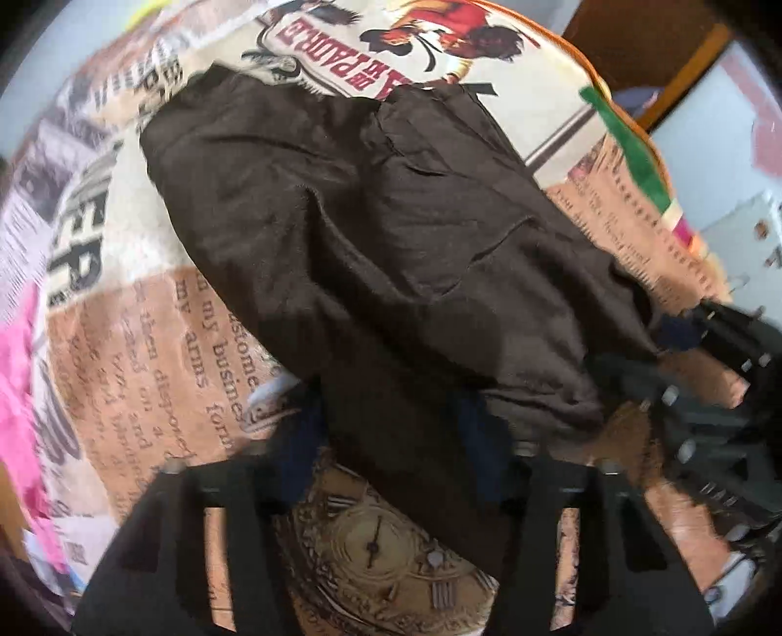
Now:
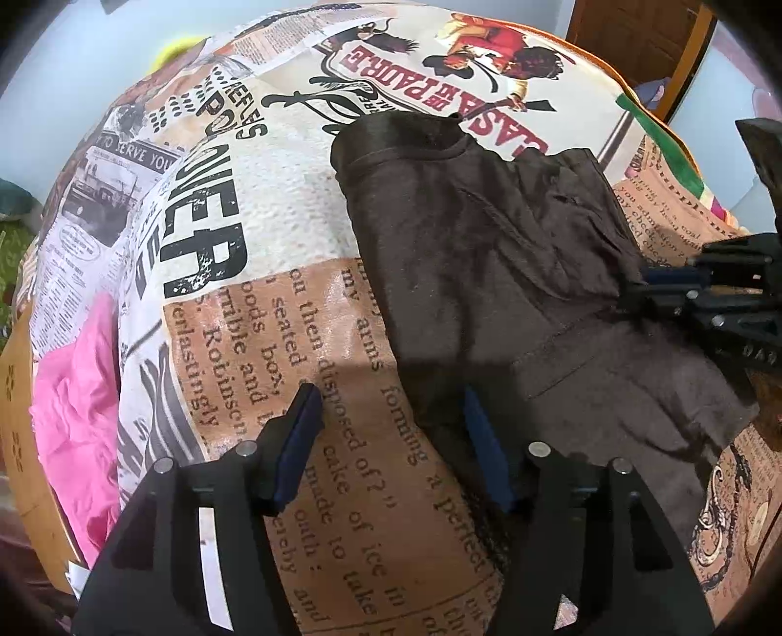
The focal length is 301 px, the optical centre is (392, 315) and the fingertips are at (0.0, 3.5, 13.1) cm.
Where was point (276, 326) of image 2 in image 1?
[122, 335]
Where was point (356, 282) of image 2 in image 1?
[189, 294]
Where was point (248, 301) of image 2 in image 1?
[100, 312]
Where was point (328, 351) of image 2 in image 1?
[162, 362]
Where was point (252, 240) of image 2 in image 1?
[108, 252]
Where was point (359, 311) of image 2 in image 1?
[190, 324]
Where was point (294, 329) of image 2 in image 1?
[136, 339]
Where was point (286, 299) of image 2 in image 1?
[130, 310]
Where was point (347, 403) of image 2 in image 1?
[179, 416]
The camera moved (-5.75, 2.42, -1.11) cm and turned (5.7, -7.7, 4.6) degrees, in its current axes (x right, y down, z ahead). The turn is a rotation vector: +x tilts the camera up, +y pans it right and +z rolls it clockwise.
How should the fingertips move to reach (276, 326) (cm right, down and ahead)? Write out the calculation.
Match in image 1: (122, 335)
Lens distortion: too large to triangulate
Estimated depth ≈ 11.5 cm
Right of the camera ≈ -4.7 cm
Down from the camera ≈ 0.4 cm
From the fingertips = (right, down, depth) - fingertips = (-4.7, 0.4, 11.5) - (0.0, 3.5, 13.1) = (-4.7, -3.1, -1.6) cm
Between the fingers? no
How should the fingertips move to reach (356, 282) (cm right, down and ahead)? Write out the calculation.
Match in image 1: (189, 294)
Lens distortion: too large to triangulate
Estimated depth ≈ 13.4 cm
Right of the camera = (x - centre x) * depth / focal length = (356 - 392) * 13.4 / 301 = -1.6 cm
Down from the camera = (y - centre y) * depth / focal length = (282 - 315) * 13.4 / 301 = -1.5 cm
From the fingertips = (right, down, depth) - fingertips = (-1.6, -1.5, 13.4) - (0.0, 3.5, 13.1) = (-1.6, -5.0, 0.3) cm
Between the fingers? no
